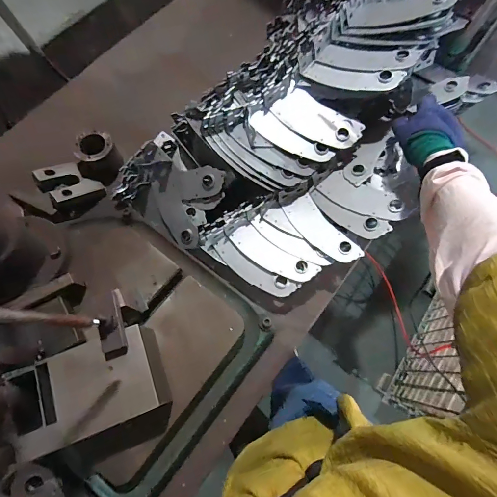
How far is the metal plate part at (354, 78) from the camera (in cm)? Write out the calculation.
Edges: (301, 72), (401, 82)
Actual size ≈ 18.2 cm
Apparent size = √((401 − 301)² + (82 − 72)²) = 100 px
Focal length ≈ 340 px
Distance from the camera = focal length × actual size / apparent size = 340 × 18.2 / 100 = 61.9 cm
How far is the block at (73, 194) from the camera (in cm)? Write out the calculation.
Edges: (45, 167), (81, 215)
Actual size ≈ 12.3 cm
Apparent size = √((81 − 45)² + (215 − 167)²) = 60 px
Distance from the camera = focal length × actual size / apparent size = 340 × 12.3 / 60 = 69.7 cm
